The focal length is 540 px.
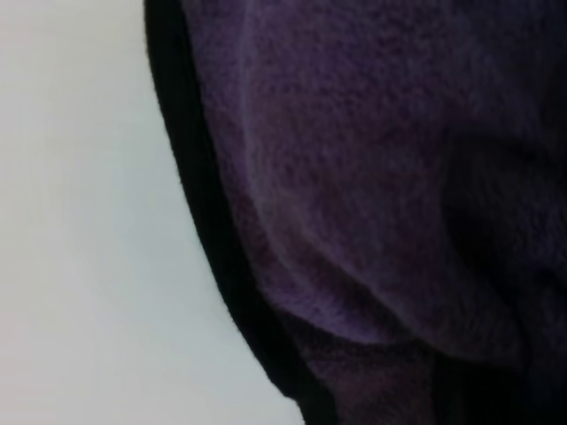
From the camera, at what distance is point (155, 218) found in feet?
0.388

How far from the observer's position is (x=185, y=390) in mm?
141

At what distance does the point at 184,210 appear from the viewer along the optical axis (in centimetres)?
11.7

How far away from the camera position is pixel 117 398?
0.145 metres

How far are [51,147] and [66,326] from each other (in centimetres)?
4.8

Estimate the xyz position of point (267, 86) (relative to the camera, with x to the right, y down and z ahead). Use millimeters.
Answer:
(-2, -24, 100)

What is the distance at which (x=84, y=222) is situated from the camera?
4.74 inches

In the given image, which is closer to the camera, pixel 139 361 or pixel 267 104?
pixel 267 104

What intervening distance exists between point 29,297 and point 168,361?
3.7 cm

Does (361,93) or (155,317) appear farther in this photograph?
(155,317)

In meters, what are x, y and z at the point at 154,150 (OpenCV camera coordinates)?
(-0.025, -0.014, 0.111)

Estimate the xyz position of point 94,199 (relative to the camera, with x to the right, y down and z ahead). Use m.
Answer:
(-0.040, -0.004, 0.117)

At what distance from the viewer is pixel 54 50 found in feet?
0.340

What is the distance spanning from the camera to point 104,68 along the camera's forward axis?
0.104 m

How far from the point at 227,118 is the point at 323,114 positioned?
0.021 m

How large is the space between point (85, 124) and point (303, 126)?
0.045m

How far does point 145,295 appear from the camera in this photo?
0.128 m

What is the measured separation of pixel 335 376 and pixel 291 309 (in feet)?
0.059

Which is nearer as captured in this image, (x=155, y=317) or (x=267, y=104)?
(x=267, y=104)

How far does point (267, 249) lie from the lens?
114 mm
